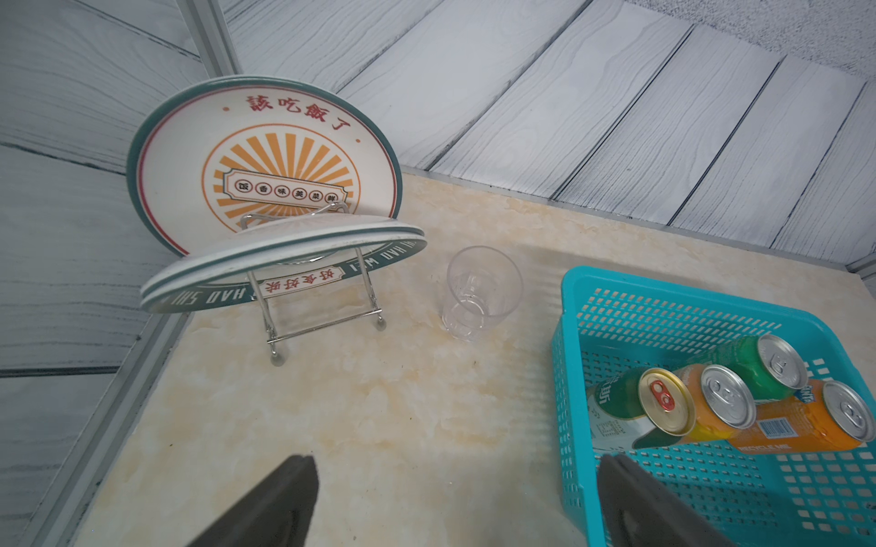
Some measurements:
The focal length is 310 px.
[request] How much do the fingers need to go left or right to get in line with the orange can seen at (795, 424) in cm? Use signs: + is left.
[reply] -34.9
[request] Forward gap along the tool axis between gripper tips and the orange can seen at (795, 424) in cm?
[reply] 15.3
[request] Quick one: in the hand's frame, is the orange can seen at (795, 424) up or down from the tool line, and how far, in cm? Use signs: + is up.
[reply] -16.4
